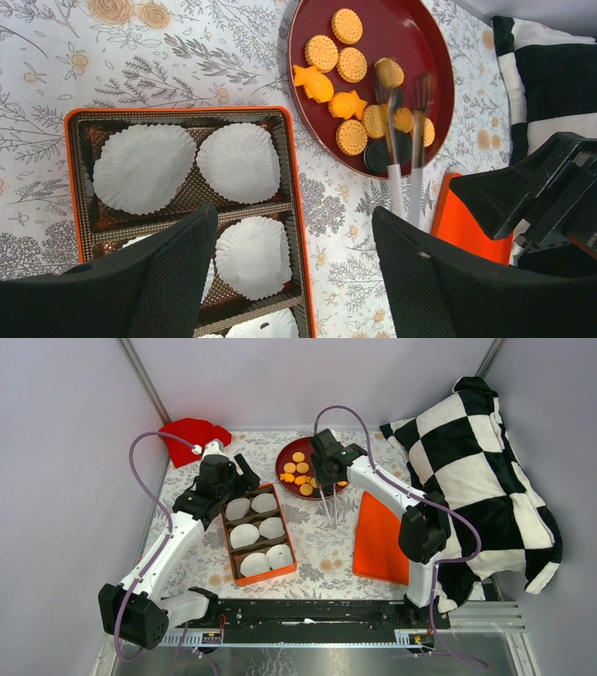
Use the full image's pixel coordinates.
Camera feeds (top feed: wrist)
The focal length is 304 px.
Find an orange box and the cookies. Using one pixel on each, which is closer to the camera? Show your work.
Orange box: pixel (176, 113), depth ≈ 28.3 cm
Cookies: pixel (351, 65), depth ≈ 41.5 cm
Compare the depths: 28.3 < 41.5
Answer: orange box
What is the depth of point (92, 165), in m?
0.274
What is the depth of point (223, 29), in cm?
35.3
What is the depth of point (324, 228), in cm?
40.3
